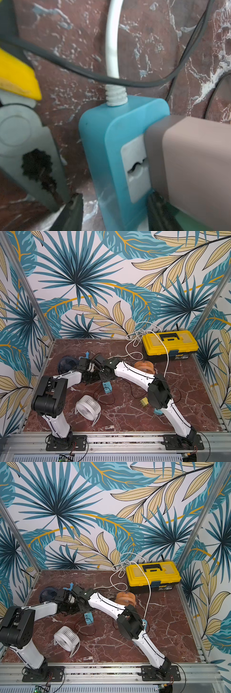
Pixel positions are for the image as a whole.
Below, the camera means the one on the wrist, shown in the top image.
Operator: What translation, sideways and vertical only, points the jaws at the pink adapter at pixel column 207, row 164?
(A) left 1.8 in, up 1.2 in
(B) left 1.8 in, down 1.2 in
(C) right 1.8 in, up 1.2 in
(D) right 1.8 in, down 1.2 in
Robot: C
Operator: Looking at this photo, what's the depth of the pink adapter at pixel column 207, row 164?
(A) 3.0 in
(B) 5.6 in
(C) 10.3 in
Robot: A
